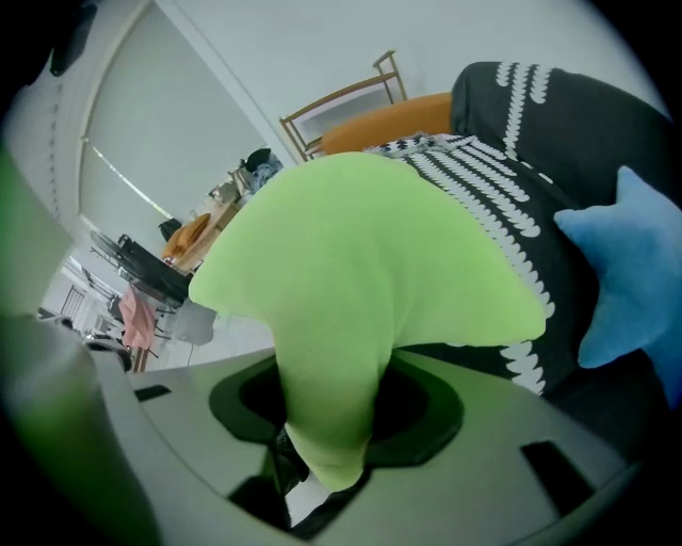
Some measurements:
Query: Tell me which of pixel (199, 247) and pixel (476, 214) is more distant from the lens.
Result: pixel (199, 247)
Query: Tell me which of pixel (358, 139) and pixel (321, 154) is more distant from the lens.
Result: pixel (321, 154)
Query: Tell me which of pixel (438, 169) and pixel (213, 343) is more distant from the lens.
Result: pixel (213, 343)
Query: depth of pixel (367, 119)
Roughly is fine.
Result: 445 mm
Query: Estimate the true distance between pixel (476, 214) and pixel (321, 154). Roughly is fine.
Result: 1174 mm
